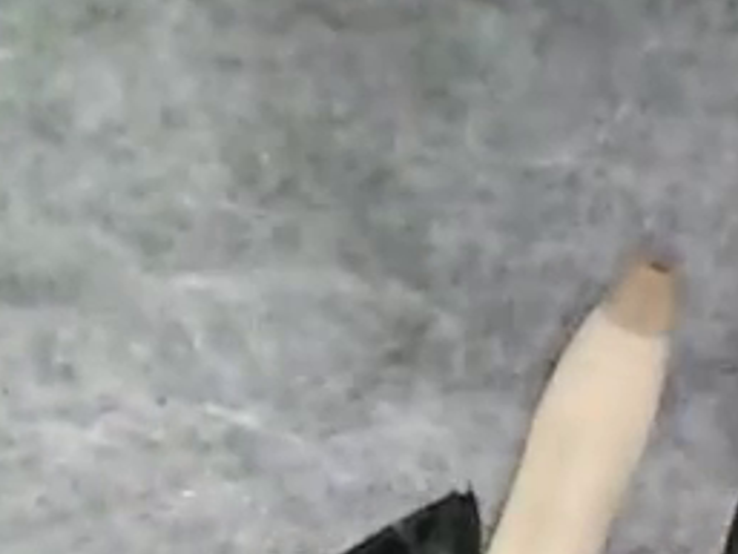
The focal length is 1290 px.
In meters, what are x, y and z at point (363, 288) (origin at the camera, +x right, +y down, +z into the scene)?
(-0.001, 0.001, 0.127)

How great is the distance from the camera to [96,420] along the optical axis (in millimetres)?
139

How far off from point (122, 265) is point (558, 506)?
4.9 centimetres

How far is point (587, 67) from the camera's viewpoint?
11.5 cm

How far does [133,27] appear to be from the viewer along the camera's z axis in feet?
0.404

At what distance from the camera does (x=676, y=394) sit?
0.125m

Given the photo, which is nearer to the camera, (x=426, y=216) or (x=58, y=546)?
(x=426, y=216)

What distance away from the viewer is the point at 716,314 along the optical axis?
0.121 metres

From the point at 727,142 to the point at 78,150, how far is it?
0.061 m

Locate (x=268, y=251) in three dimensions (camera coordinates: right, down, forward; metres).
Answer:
(-0.009, -0.002, 0.128)

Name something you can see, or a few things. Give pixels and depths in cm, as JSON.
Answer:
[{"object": "partly hidden pencil", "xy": [561, 477], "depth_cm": 12.9}]

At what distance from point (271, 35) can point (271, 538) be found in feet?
0.174

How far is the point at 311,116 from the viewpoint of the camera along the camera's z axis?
0.122 m

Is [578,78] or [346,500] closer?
[578,78]

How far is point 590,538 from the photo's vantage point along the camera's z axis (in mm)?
132

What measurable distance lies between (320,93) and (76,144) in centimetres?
2.4

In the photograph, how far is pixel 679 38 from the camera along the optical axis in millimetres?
113
